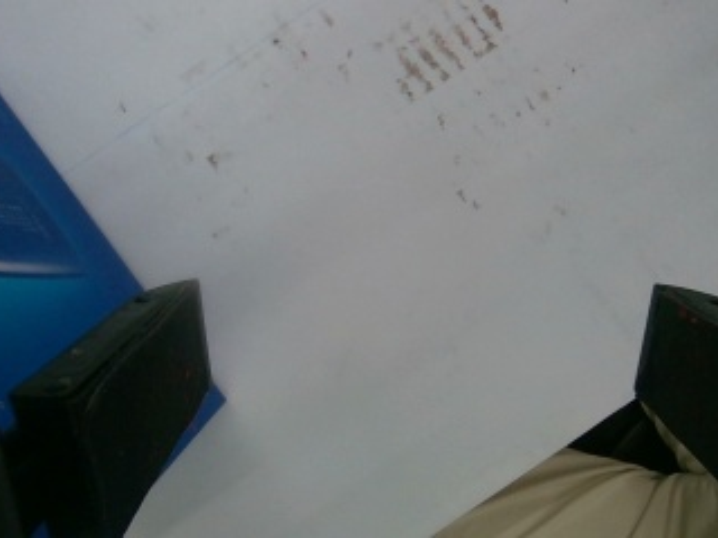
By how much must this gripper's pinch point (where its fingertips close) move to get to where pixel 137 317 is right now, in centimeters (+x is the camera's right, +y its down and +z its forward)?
(-5.0, 0.1, -3.0)

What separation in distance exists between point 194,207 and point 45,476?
0.758ft

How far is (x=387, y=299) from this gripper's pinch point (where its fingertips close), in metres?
0.171

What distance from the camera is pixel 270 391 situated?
282mm

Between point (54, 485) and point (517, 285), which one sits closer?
point (54, 485)

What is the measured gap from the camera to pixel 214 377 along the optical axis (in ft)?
0.922

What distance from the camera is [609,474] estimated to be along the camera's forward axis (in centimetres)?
43.7

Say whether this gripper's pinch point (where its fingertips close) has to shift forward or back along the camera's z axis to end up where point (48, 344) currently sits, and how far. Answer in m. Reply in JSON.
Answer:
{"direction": "forward", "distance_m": 0.057}

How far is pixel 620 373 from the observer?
28.6 centimetres

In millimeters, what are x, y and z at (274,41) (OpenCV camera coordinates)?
(-48, -130, 276)

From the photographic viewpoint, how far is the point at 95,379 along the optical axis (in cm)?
6.5

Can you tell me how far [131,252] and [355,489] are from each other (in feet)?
0.615

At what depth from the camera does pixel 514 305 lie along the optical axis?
0.280 meters

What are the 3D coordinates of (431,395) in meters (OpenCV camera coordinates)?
(0.043, 0.074, 0.284)

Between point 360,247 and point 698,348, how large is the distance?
0.700 ft

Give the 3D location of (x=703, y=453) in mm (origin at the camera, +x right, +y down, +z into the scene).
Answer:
(56, 30, 77)

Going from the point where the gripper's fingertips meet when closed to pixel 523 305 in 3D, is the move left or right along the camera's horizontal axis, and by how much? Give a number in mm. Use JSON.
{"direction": "right", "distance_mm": 82}

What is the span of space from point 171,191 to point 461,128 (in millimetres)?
169

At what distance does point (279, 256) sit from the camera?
0.919ft

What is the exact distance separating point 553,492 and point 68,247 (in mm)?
415

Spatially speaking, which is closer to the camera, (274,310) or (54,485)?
(54,485)

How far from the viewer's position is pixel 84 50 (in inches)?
10.75

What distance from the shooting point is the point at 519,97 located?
0.280 meters

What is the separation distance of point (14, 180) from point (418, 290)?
20.3cm

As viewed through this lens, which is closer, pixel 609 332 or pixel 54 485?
pixel 54 485
